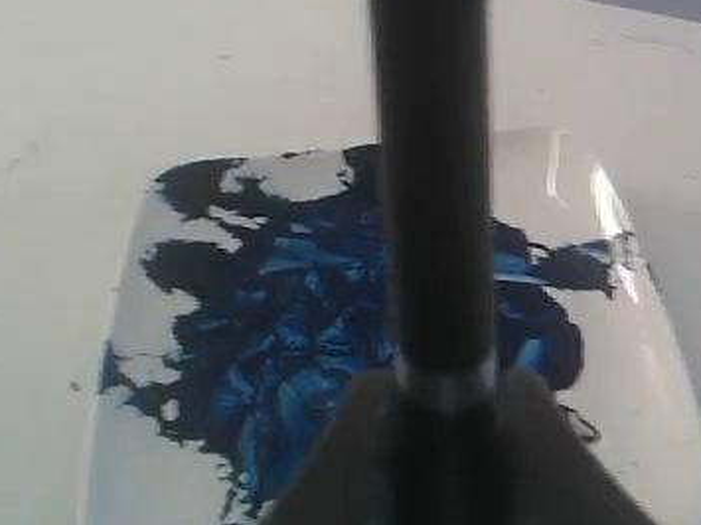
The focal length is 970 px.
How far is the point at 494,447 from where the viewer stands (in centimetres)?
10.1

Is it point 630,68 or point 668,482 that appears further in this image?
point 630,68

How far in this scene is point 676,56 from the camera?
1.905 feet

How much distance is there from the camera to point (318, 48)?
614mm

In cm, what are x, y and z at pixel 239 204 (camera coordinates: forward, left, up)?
(50.3, 5.6, 3.0)

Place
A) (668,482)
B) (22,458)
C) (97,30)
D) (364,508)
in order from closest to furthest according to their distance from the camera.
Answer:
(364,508), (668,482), (22,458), (97,30)

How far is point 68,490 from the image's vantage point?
416 mm

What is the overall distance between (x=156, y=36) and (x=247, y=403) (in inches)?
12.17

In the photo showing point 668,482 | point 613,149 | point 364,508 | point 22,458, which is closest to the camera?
point 364,508

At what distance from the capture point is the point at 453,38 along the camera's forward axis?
0.265 feet

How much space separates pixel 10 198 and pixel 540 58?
0.318 m

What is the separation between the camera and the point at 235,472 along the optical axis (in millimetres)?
408

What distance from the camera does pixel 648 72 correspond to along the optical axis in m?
0.572

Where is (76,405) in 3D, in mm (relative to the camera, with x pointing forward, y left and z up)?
(445, 119, -62)

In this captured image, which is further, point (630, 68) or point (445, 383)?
point (630, 68)

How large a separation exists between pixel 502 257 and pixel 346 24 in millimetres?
236

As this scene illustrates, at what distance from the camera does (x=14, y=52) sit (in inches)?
25.46

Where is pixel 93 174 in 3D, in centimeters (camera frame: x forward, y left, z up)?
(55.1, 14.1, 4.9)

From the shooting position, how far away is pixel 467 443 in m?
0.099

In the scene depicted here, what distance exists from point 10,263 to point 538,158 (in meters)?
0.273

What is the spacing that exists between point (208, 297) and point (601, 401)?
189 mm

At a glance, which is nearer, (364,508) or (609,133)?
(364,508)

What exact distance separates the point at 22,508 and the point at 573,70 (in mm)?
382
